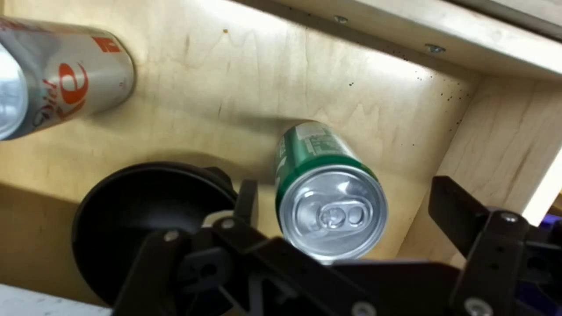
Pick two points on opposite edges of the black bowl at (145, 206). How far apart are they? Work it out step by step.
Physical size ≈ 10.4 cm
Opposite edges: (77, 266), (200, 168)
Size in the image = sqrt((200 - 77)^2 + (266 - 168)^2) = 157 px
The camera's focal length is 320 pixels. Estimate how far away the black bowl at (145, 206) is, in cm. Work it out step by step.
Depth = focal length * physical size / size in the image = 320 * 10.4 / 157 = 21.2 cm
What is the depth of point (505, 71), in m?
0.190
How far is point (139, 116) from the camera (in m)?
0.242
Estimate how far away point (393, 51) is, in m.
0.227
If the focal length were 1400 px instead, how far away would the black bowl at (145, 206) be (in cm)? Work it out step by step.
Depth = focal length * physical size / size in the image = 1400 * 10.4 / 157 = 92.7 cm
